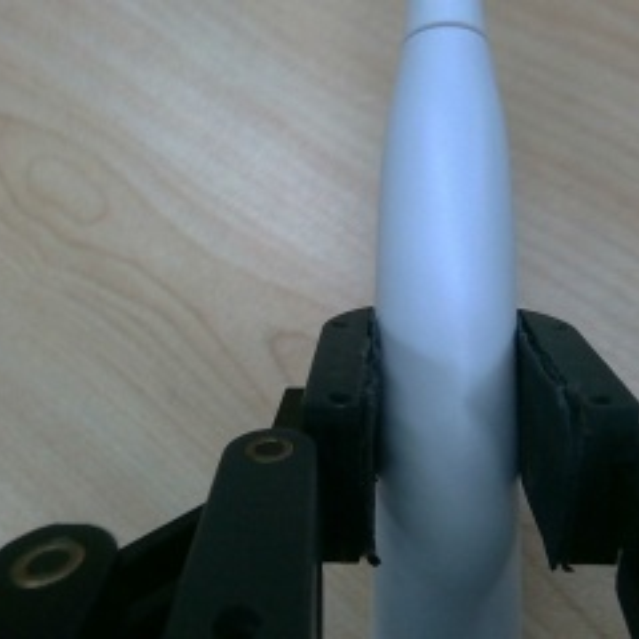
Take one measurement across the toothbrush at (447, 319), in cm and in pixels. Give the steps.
True size ≈ 2.2 cm
Edges: (379, 319), (515, 319)
Size in the image = 515 − 379 = 136 px
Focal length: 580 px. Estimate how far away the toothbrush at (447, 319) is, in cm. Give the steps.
Depth = focal length × true size / size in the image = 580 × 2.2 / 136 = 9.4 cm
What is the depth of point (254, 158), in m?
0.144
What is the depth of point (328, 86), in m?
0.146
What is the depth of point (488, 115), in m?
0.101
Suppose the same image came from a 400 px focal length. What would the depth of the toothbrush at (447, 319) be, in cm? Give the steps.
Depth = focal length × true size / size in the image = 400 × 2.2 / 136 = 6.5 cm
